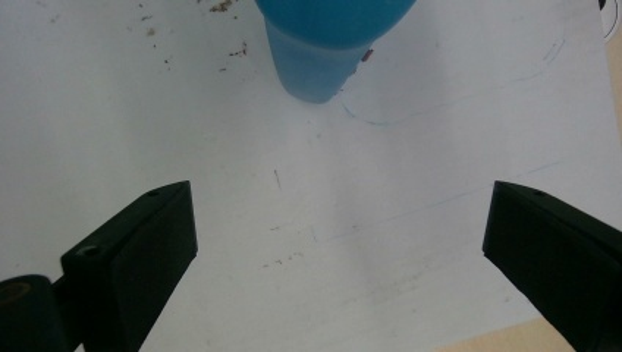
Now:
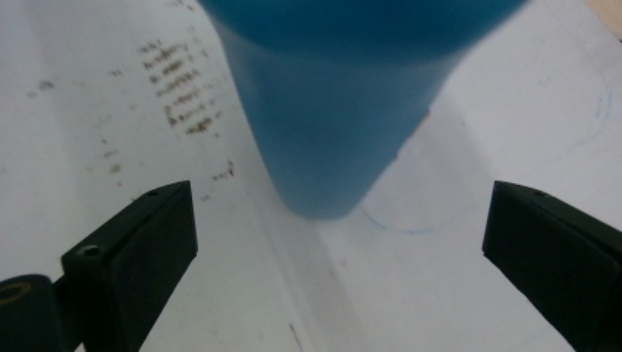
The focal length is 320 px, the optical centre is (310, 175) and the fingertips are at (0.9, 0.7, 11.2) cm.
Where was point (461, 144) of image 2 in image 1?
[430, 62]
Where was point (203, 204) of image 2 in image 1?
[219, 74]
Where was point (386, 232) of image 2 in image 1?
[354, 120]
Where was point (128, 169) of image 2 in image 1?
[161, 34]
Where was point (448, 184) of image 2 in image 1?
[411, 92]
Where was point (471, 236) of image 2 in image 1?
[423, 139]
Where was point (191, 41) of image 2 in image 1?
out of view
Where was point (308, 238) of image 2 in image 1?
[296, 114]
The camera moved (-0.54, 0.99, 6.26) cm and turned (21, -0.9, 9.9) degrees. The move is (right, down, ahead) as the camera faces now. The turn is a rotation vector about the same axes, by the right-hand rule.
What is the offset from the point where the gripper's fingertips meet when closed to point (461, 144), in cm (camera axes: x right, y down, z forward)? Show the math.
Same point in image 1: (430, 62)
Lens distortion: small
Corrected for the turn = (430, 62) rotated by (-21, 0.9, -9.9) degrees = (417, 165)
Shift in x = 417 - 461 = -44 px
Pixels from centre = 417 - 310 = 107 px
Depth = (focal length * move right - pixels from centre * move ahead) / shift = (320 * (-0.54) - 107 * 6.26) / (-44) = (-172.8 - 669.82) / (-44) = -842.62 / (-44) = 19.2 cm
Right of the camera = (x - centre x) * depth / focal length = (461 - 310) * 19.2 / 320 = 9.1 cm
Down from the camera = (y - centre y) * depth / focal length = (144 - 175) * 19.2 / 320 = -1.9 cm
Offset = (right, down, depth) - fingertips = (9.1, -1.9, 19.2) - (0.9, 0.7, 11.2) = (8.2, -2.6, 8.0) cm
Would closing now pinch that exact spot? no
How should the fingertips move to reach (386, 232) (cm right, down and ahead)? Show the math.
Same point in image 1: (354, 120)
Lens distortion: small
Corrected for the turn = (354, 120) rotated by (-21, 0.9, -9.9) degrees = (359, 231)
Shift in x = 359 - 386 = -27 px
Pixels from centre = 359 - 310 = 49 px
Depth = (focal length * move right - pixels from centre * move ahead) / shift = (320 * (-0.54) - 49 * 6.26) / (-27) = (-172.8 - 306.74) / (-27) = -479.54 / (-27) = 17.8 cm
Right of the camera = (x - centre x) * depth / focal length = (386 - 310) * 17.8 / 320 = 4.2 cm
Down from the camera = (y - centre y) * depth / focal length = (232 - 175) * 17.8 / 320 = 3.2 cm
Offset = (right, down, depth) - fingertips = (4.2, 3.2, 17.8) - (0.9, 0.7, 11.2) = (3.3, 2.5, 6.6) cm
Would closing now pinch that exact spot? no
